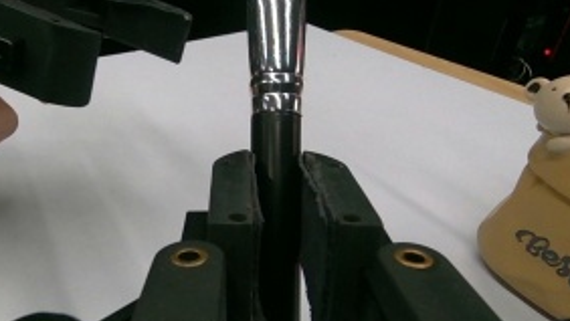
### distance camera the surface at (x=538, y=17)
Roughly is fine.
180 centimetres.

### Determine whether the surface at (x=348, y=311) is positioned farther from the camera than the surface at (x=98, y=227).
No.

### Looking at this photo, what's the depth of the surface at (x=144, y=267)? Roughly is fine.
21 centimetres.

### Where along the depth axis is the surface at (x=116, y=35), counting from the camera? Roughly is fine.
20 centimetres.

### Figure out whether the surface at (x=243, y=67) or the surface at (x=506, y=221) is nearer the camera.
The surface at (x=506, y=221).

